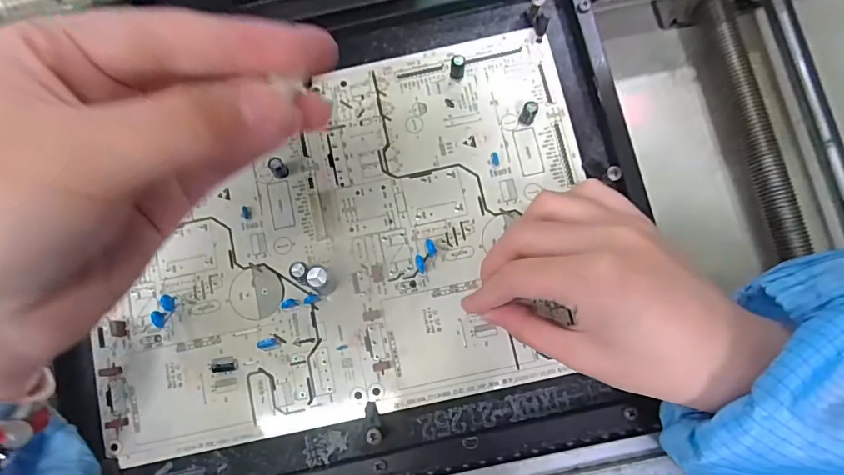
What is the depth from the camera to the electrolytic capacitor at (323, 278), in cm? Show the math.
Edge pixels: (310, 268), (331, 292)
Actual size across the line of sight: about 1.7 cm
Size in pixels = sqrt((331 - 310)^2 + (292 - 268)^2) = 32 px
Focal length: about 470 px
Depth = focal length * actual size / size in pixels = 470 * 1.7 / 32 = 25.0 cm
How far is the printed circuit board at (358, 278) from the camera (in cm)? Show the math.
Edge pixels: (107, 455), (547, 40)
Actual size across the line of sight: about 33.8 cm
Size in pixels = sqrt((547 - 107)^2 + (455 - 40)^2) = 605 px
Depth = focal length * actual size / size in pixels = 470 * 33.8 / 605 = 26.3 cm
